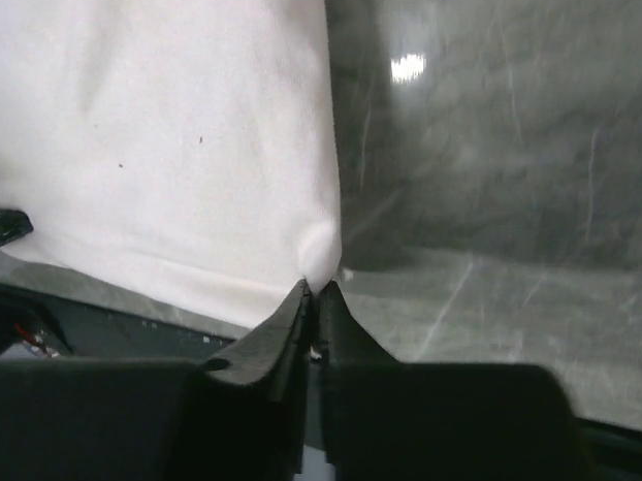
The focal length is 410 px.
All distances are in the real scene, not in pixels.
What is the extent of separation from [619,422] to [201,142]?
0.212 m

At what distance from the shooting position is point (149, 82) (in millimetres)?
146

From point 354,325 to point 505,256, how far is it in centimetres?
7.6

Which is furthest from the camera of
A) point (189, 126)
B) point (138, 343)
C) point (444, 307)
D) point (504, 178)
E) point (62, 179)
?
point (138, 343)

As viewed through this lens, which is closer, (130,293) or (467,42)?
(467,42)

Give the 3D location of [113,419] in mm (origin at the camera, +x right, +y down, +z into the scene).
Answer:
(-16, 14, 31)

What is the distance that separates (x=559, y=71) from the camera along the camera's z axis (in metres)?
0.103

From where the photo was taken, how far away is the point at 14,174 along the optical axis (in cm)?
22.6

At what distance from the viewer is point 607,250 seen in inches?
5.00

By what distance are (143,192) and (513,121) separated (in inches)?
5.90

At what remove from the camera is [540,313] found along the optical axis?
0.154 meters

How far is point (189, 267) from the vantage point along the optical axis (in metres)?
0.199

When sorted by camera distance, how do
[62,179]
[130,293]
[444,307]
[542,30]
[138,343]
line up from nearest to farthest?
1. [542,30]
2. [444,307]
3. [62,179]
4. [130,293]
5. [138,343]

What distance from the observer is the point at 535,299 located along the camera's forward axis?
0.496 feet

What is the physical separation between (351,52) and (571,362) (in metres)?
0.149

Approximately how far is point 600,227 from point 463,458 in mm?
124

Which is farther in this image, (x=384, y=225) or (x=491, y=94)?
(x=384, y=225)

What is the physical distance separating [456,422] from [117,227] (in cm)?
21.1

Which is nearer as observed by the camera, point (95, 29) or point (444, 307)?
point (95, 29)

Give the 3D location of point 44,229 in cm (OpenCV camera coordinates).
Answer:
(-16.8, -0.7, 24.9)

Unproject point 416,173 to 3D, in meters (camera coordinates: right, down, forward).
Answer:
(0.033, -0.023, 0.140)

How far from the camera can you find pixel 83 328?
384 millimetres

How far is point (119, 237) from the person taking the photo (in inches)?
8.35
